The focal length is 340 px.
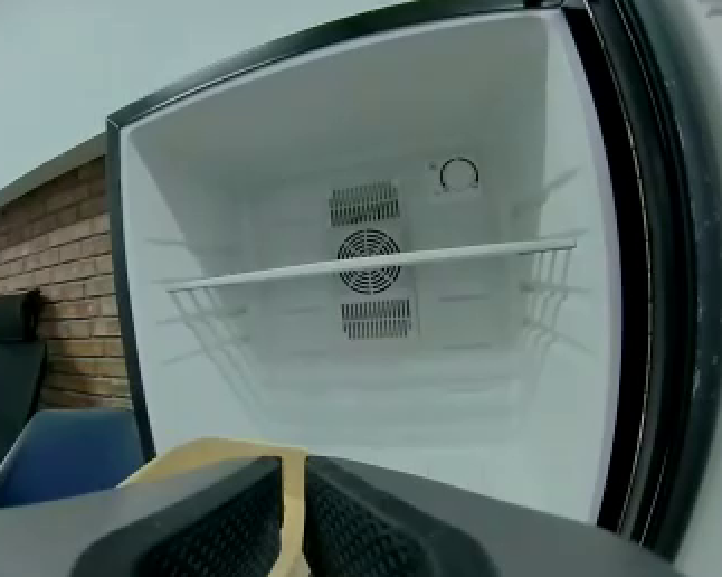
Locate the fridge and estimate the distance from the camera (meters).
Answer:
[244,211], 0.462 meters

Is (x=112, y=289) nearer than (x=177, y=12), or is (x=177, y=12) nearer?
(x=177, y=12)

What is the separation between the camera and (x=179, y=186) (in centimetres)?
33.0

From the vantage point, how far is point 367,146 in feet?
1.340

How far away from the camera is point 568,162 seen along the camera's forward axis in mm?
229

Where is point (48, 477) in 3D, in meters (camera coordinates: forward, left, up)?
(0.463, 0.641, -0.409)

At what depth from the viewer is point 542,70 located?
8.99 inches

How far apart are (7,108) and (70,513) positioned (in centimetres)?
126.2

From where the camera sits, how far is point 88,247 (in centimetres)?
78.9

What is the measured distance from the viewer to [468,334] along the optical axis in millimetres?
431

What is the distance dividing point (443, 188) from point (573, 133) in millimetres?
212

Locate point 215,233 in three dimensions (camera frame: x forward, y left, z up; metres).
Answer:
(0.395, 0.181, 0.071)

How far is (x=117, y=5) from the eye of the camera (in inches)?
20.30

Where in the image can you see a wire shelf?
(483, 251)

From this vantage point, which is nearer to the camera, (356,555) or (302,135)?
(356,555)

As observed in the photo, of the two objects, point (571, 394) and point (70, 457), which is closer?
point (571, 394)

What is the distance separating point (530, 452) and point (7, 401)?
49.74 inches

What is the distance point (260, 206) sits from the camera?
0.464 metres

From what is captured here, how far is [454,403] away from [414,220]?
0.245 metres
